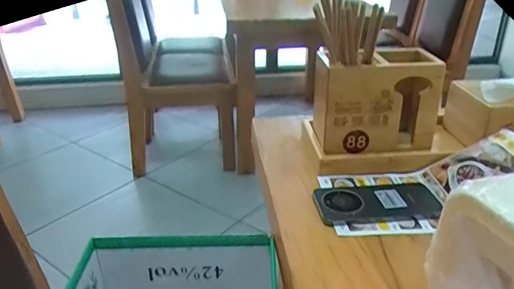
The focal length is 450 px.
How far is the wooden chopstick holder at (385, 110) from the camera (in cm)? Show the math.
Opposite edges: (304, 126), (437, 126)
Physical span parallel to the image plane ≈ 20.8 cm
Span in pixels = 437 − 304 = 133 px
Distance from the camera = focal length × physical span / span in pixels = 450 × 20.8 / 133 = 70.4 cm
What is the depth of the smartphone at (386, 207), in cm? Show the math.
Opposite edges: (317, 208), (439, 201)
Physical span parallel to the image plane ≈ 16.4 cm
Span in pixels = √((439 − 317)² + (208 − 201)²) = 122 px
Distance from the camera = focal length × physical span / span in pixels = 450 × 16.4 / 122 = 60.5 cm
